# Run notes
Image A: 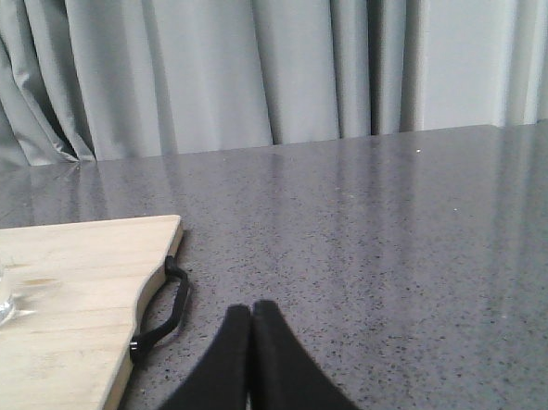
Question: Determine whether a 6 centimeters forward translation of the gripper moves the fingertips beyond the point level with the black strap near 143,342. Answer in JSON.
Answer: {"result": false}

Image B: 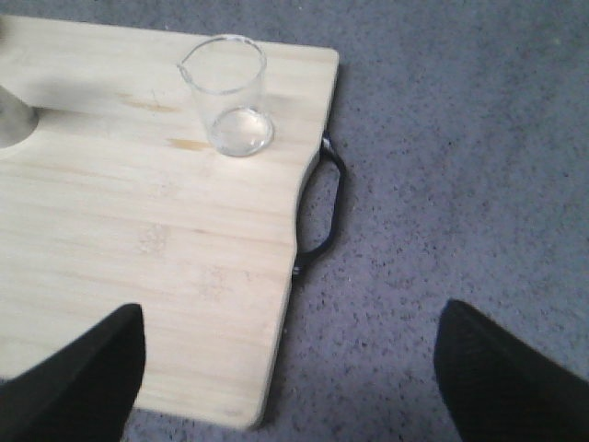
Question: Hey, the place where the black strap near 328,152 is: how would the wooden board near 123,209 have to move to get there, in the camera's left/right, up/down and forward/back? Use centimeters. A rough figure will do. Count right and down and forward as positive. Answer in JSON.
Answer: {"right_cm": 13, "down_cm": -4, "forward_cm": 3}

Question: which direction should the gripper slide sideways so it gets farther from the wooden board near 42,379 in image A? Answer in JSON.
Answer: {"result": "right"}

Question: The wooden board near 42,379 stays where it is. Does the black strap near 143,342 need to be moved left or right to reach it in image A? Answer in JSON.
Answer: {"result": "left"}

